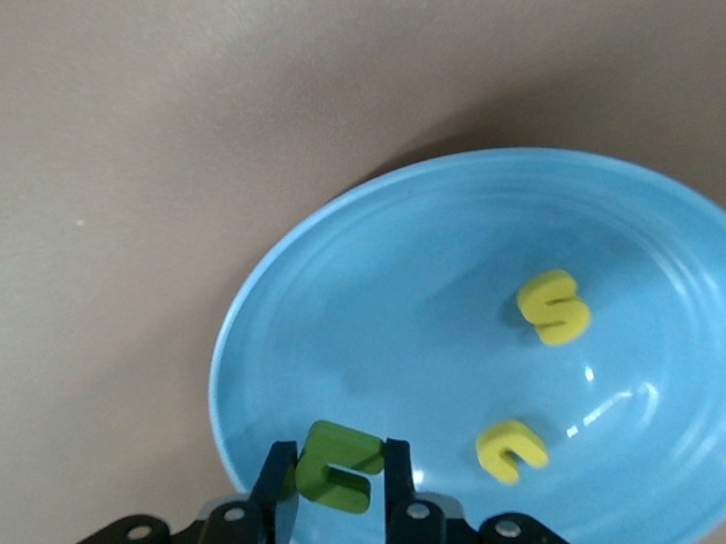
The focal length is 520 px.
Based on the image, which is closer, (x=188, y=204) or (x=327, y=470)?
(x=327, y=470)

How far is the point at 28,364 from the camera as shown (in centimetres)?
20.9

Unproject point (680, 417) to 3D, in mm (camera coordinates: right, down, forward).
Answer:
(118, 54, 189)

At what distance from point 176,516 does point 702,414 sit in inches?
8.95

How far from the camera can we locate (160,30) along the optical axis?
15.3 centimetres

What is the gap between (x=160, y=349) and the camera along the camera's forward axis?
0.203m

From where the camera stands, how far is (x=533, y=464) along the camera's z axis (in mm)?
199

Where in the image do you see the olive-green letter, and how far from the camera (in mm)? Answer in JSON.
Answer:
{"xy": [338, 466], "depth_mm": 152}

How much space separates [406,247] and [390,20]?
0.068 metres

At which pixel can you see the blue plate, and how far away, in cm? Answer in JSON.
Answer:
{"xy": [381, 296], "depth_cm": 17.9}

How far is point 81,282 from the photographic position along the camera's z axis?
0.628ft

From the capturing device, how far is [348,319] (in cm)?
18.3

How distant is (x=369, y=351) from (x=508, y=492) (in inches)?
3.51

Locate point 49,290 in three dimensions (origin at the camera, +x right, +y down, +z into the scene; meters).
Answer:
(-0.116, 0.007, 0.193)

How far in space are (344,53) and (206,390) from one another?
138 mm

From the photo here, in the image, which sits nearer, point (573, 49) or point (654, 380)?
point (573, 49)

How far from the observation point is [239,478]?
19.3cm

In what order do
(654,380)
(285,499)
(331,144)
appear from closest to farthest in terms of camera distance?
(285,499) → (331,144) → (654,380)

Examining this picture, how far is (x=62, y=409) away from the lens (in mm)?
218
